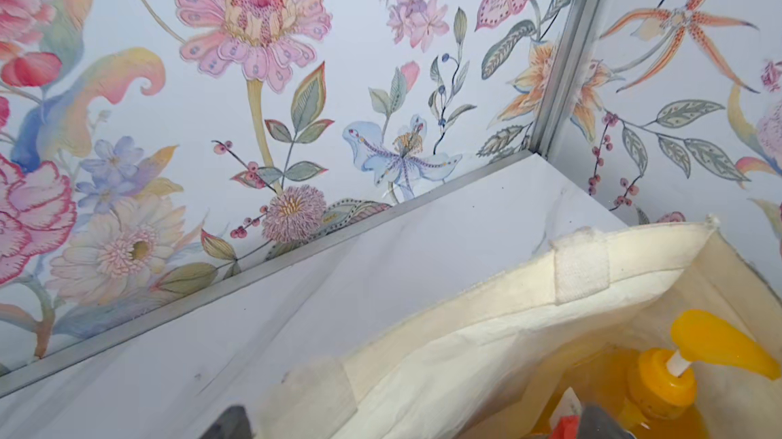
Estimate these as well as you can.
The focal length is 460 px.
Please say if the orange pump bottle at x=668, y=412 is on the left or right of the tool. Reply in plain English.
Right, I think.

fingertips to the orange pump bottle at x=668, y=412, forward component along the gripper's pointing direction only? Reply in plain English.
It's 0.124 meters.

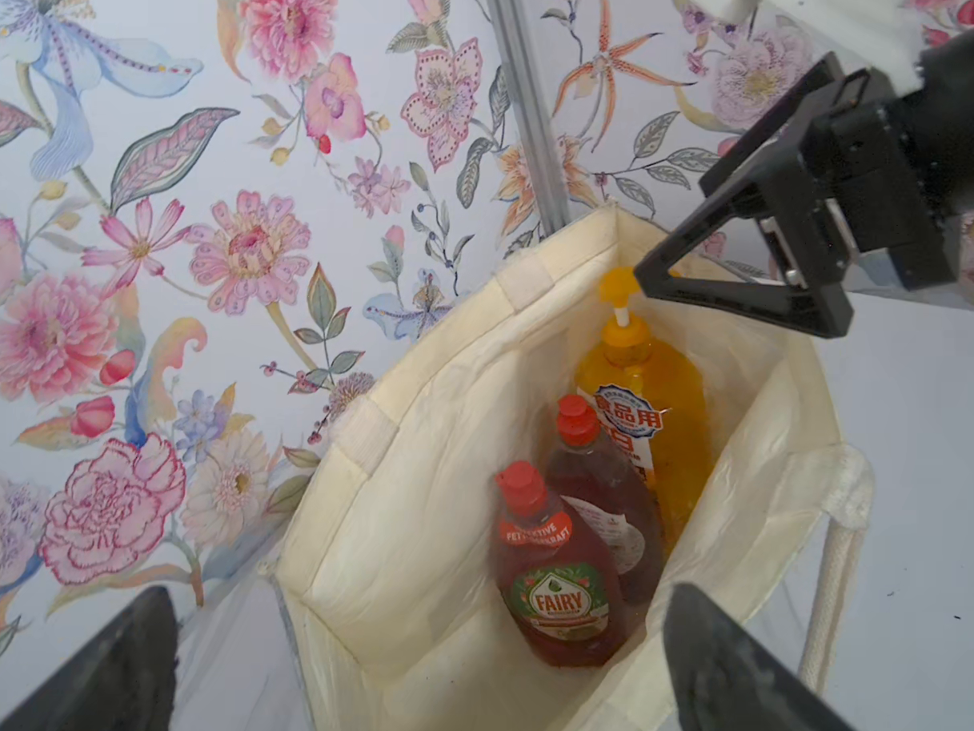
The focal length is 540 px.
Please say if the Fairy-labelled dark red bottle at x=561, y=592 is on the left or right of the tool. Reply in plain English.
Right, I think.

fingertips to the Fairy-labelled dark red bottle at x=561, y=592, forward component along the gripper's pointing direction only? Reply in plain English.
It's 0.208 meters.

